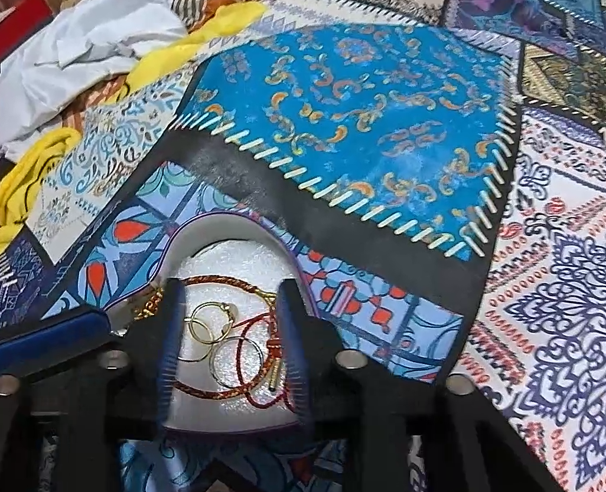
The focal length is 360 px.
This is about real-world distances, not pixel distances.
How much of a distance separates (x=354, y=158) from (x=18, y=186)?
18.98 inches

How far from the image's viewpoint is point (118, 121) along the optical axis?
9.35 inches

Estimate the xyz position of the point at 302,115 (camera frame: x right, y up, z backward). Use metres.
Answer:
(0.001, 0.081, -0.219)

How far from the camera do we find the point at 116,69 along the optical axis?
49.5 centimetres

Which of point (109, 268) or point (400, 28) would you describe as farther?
point (400, 28)

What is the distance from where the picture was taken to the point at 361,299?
175 millimetres

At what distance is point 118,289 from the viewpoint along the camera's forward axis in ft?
0.576

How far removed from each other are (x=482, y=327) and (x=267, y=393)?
101 millimetres

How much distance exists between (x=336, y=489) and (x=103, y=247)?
0.168 m

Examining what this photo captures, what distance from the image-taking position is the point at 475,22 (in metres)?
0.393

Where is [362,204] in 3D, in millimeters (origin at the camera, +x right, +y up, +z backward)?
(33, 22, -200)

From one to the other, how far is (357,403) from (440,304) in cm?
11.3

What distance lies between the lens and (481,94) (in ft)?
0.764

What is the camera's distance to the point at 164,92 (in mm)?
234

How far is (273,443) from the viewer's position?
0.141m

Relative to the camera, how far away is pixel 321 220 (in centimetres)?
19.7

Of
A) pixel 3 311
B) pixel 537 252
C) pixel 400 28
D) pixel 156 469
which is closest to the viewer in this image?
pixel 156 469

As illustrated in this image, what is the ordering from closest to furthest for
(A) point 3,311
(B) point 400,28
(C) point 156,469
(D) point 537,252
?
(C) point 156,469 → (D) point 537,252 → (A) point 3,311 → (B) point 400,28

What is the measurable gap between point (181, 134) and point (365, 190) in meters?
0.119

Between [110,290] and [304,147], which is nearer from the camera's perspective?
[110,290]

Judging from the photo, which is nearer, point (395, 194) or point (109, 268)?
point (109, 268)

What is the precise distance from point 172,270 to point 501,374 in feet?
0.486

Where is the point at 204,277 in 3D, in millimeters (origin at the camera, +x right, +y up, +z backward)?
(-43, -14, -157)
